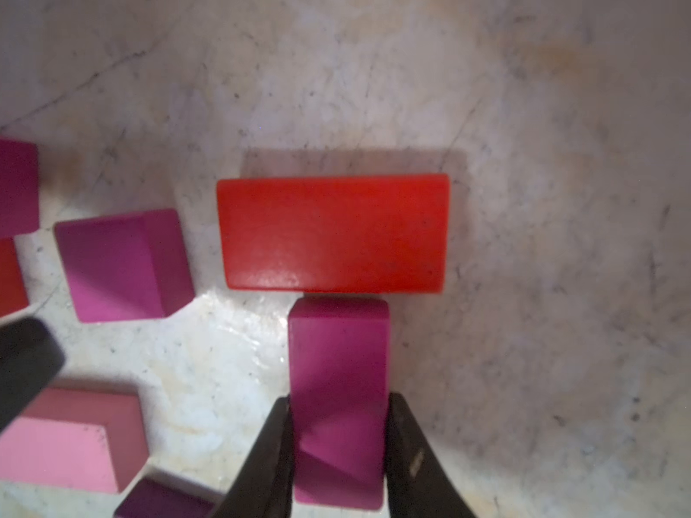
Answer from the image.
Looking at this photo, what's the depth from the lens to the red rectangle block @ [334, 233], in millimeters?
Roughly 83 millimeters.
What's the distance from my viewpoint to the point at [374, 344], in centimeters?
Depth: 8.6 centimeters.
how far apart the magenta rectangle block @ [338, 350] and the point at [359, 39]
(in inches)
Roughly 3.3 inches in a straight line.
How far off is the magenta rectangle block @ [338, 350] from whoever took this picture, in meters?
It's about 0.087 meters away.
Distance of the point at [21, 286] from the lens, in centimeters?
Around 10.5 centimeters.
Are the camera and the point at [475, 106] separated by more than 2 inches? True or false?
True.
